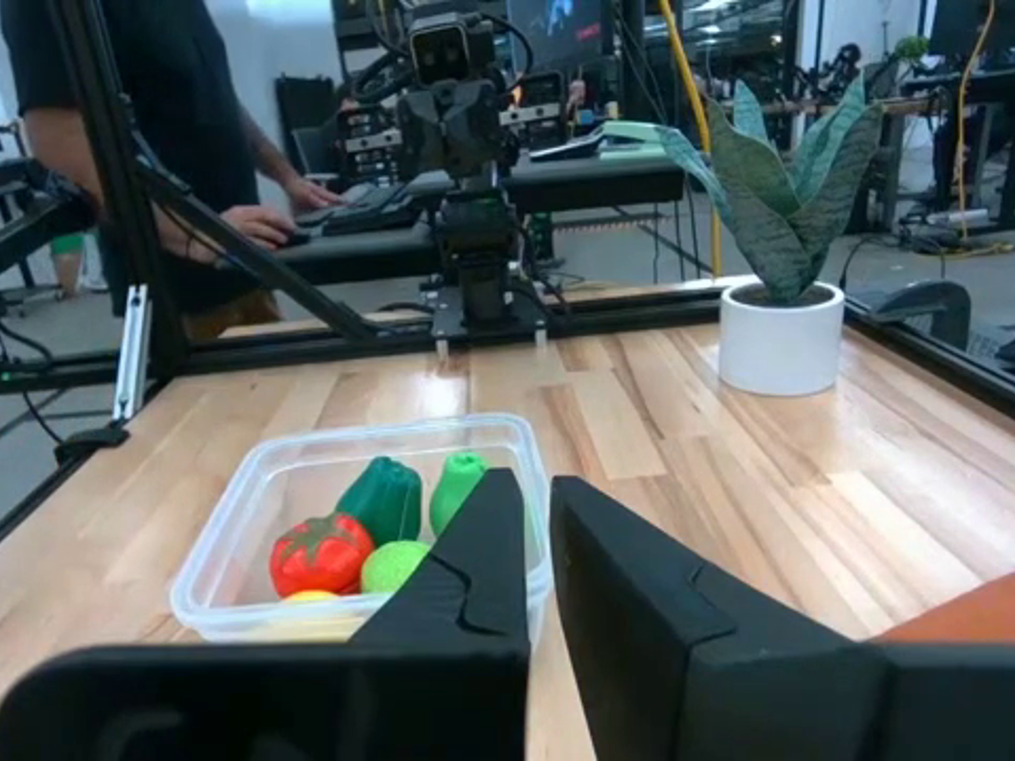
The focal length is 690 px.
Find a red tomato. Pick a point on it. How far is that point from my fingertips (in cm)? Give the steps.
Where the fingertips would meet: pixel (524, 505), depth ≈ 10.9 cm
Red tomato: pixel (320, 552), depth ≈ 34.3 cm
Forward = object depth - fingertip depth = 34.3 - 10.9 = 23.4 cm
Right of the fingertips ≈ -7.9 cm
Down from the fingertips ≈ 6.4 cm
Distance = sqrt(forward^2 + right^2 + down^2) = sqrt(23.4^2 + (-7.9)^2 + 6.4^2) = 25.5 cm
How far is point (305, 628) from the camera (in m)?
0.27
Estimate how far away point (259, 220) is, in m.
1.04
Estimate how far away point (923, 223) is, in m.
4.00
